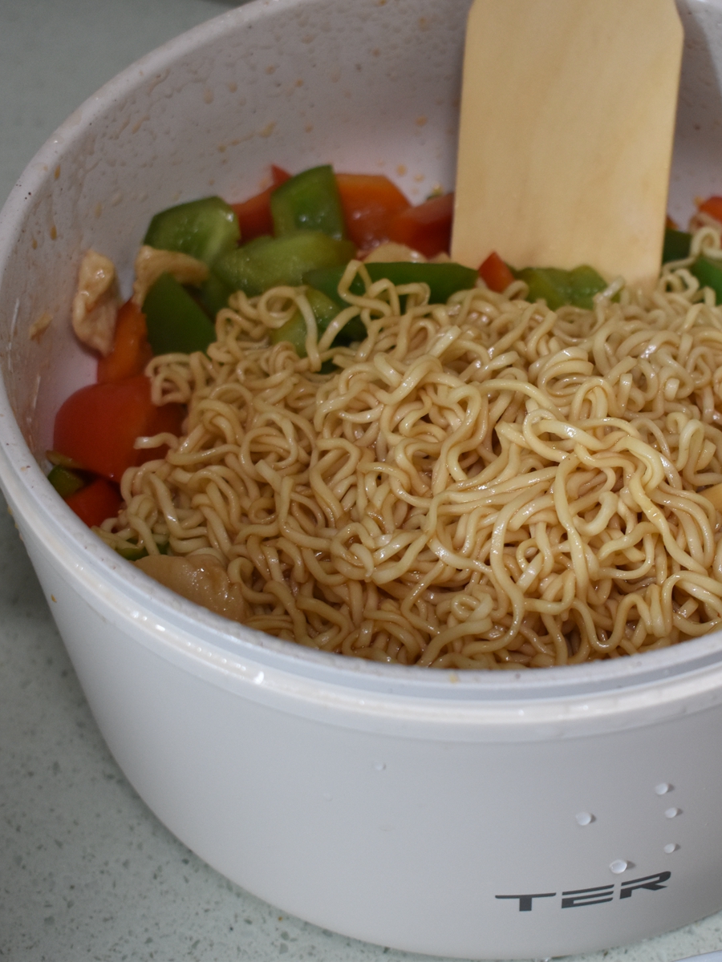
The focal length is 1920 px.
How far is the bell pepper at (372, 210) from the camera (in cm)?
44.5
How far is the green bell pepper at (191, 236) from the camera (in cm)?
41.7
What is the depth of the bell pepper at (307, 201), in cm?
43.7
